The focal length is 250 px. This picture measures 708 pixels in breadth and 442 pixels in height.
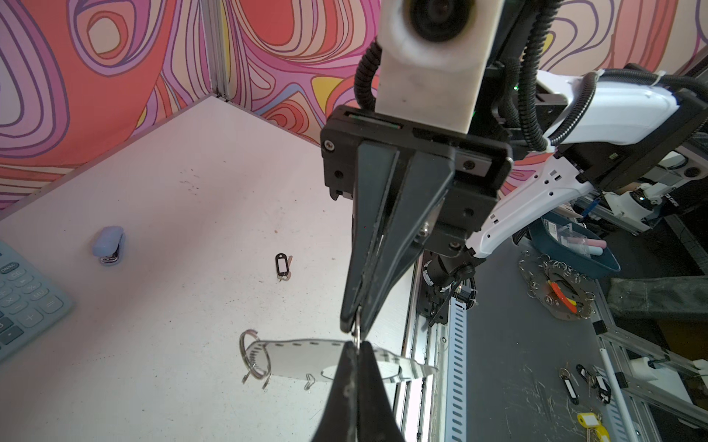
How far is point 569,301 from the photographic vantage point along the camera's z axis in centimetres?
65.3

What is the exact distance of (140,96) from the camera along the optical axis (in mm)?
577

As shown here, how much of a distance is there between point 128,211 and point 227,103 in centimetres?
41.9

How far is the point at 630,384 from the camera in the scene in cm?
57.1

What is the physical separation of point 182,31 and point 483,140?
0.794m

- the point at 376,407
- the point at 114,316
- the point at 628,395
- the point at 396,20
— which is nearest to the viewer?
the point at 376,407

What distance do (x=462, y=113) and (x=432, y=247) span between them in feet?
0.269

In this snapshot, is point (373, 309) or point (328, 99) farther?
point (328, 99)

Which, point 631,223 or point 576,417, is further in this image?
point 631,223

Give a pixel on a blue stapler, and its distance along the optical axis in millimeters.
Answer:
[109,245], 400 millimeters

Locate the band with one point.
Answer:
(299, 357)

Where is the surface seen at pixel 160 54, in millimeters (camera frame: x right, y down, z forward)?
(-461, -360, 583)

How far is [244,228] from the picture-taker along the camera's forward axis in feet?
1.721

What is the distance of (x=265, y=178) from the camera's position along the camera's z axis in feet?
2.038

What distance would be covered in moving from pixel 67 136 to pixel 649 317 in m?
3.027

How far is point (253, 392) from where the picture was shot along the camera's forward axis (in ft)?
1.214

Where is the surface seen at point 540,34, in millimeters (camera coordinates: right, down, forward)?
(93, -87, 124)

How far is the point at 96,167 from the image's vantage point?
0.507 meters

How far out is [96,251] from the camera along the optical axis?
392 mm
